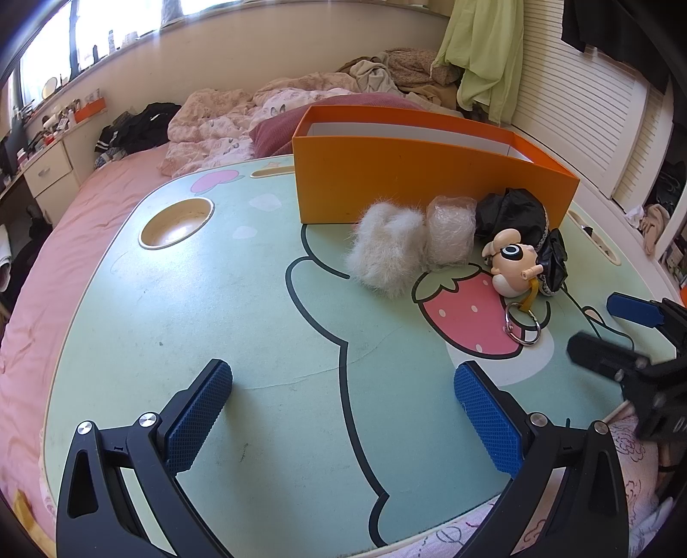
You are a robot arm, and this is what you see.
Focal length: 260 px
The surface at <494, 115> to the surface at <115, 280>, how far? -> 1235 millimetres
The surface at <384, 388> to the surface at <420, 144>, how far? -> 150 millimetres
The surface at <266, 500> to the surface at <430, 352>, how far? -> 111 millimetres
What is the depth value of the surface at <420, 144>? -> 151 millimetres
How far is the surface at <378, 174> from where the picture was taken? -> 169 millimetres
